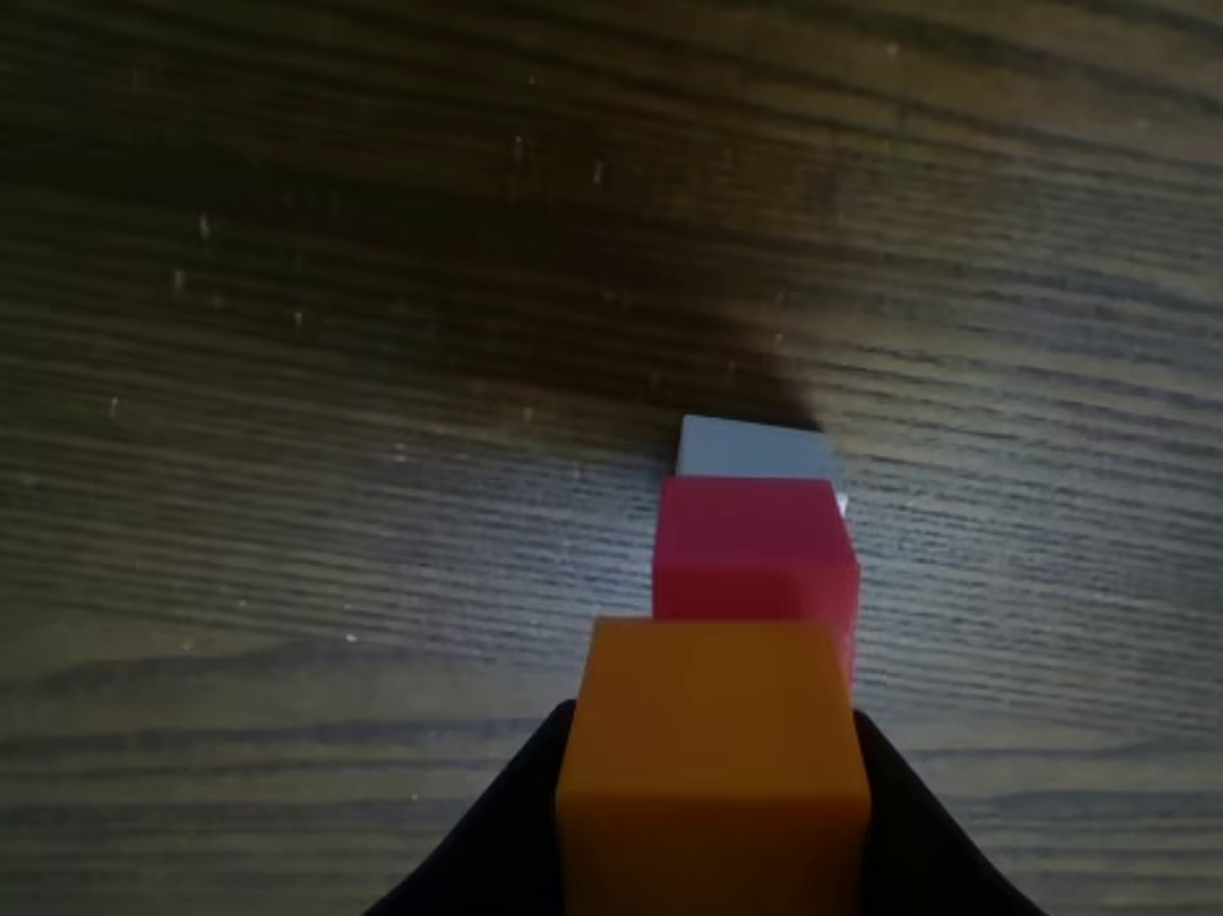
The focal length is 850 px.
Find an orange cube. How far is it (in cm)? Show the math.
Location: (710, 784)
Endpoints: (564, 767), (861, 767)
Apparent span = 861 − 564 = 297 px
Actual span ≈ 2.5 cm
Depth = focal length × actual span / apparent span = 850 × 2.5 / 297 = 7.2 cm
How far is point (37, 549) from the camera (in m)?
0.159
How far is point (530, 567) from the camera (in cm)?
16.1
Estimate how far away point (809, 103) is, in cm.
13.1
